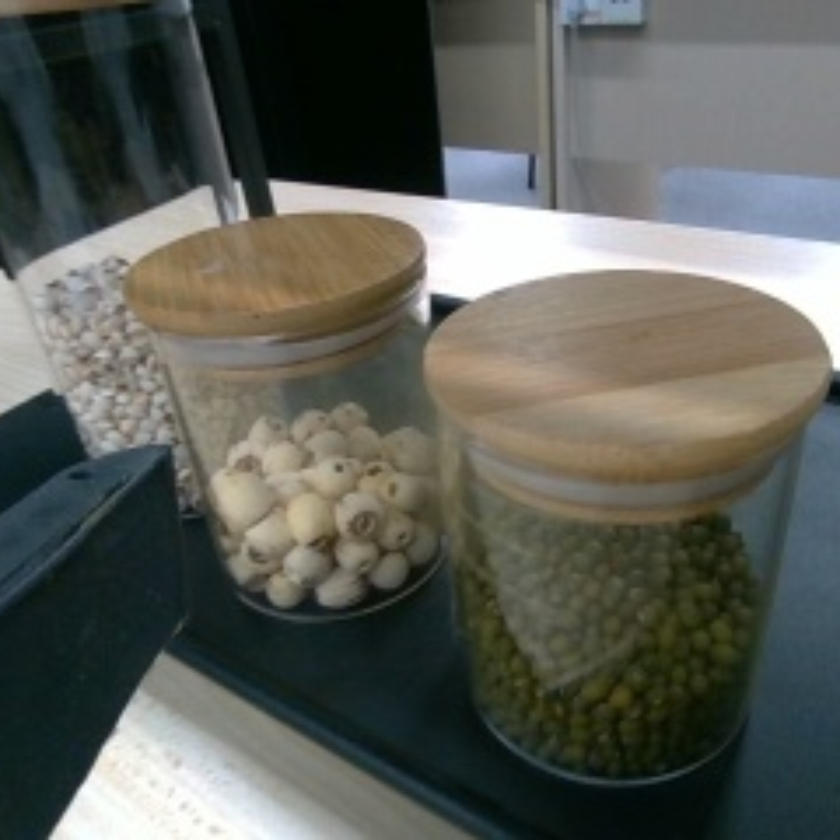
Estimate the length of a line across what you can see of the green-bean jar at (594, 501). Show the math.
True size ≈ 12.5 cm
Edges: (531, 757), (651, 272)
Size in the image = sqrt((651 - 531)^2 + (757 - 272)^2) = 500 px
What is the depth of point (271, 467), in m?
0.212
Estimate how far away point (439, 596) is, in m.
0.245
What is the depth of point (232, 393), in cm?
19.4
